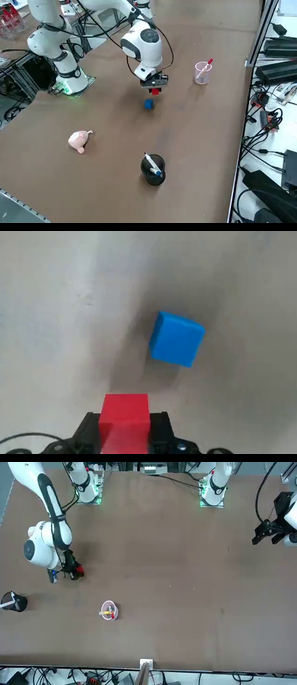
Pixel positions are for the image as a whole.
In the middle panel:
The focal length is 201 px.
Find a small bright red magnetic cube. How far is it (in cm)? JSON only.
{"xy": [124, 425], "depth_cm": 12.4}
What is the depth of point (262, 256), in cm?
17.2
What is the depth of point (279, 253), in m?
0.172
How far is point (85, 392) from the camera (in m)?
0.216
